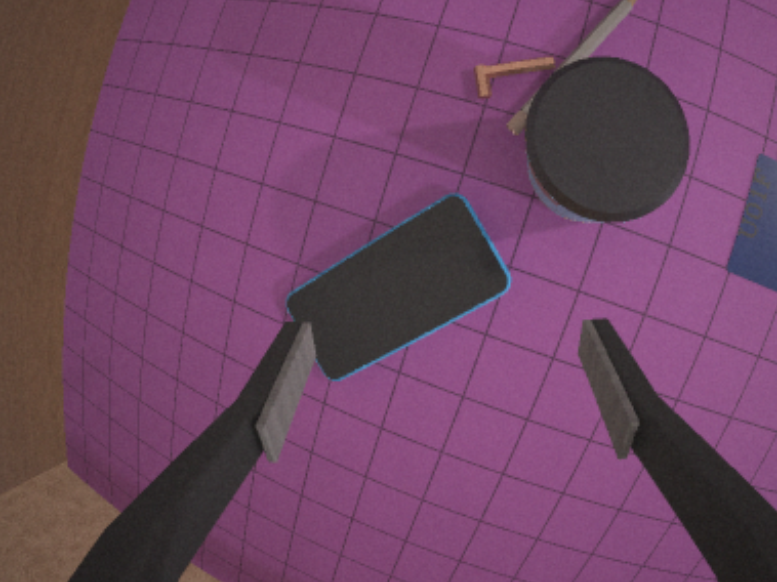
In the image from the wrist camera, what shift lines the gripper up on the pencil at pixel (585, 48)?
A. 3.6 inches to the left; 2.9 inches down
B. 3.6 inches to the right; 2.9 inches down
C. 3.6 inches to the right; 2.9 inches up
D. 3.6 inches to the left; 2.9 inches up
C.
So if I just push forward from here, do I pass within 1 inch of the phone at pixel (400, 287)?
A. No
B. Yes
A.
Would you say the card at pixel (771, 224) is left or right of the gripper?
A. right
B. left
A.
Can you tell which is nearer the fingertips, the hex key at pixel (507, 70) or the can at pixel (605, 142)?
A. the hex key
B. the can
B.
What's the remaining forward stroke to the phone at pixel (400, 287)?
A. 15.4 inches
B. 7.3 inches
B.
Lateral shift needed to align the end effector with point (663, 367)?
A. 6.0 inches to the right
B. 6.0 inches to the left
A.
